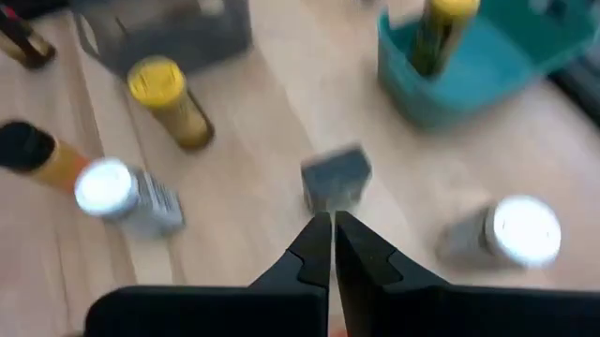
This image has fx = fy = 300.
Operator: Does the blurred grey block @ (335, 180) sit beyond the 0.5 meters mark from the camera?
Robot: nope
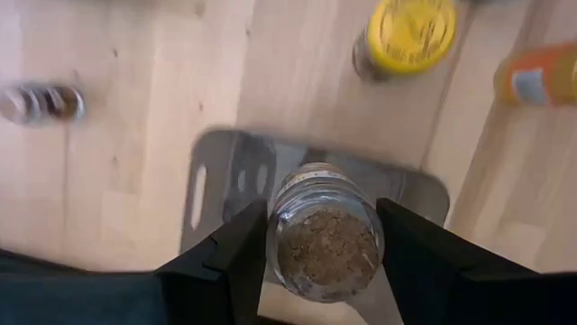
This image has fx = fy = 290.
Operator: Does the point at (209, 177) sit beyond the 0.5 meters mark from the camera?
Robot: nope
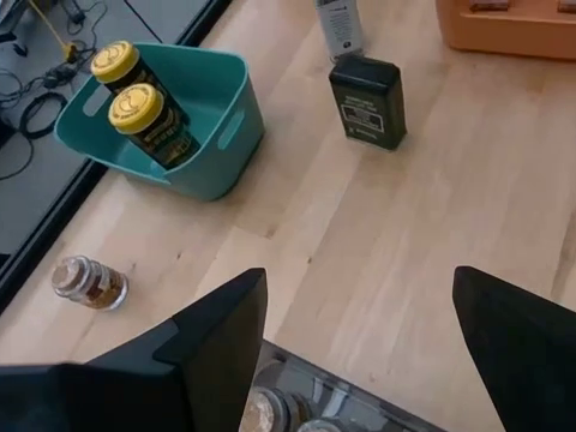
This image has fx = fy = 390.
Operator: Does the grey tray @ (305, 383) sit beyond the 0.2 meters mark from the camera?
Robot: yep
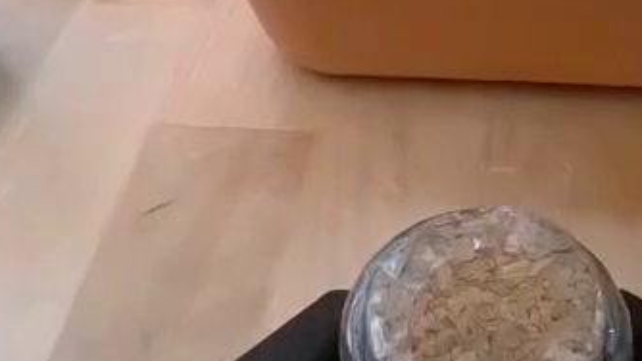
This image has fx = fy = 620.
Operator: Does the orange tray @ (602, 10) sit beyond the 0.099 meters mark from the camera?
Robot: yep
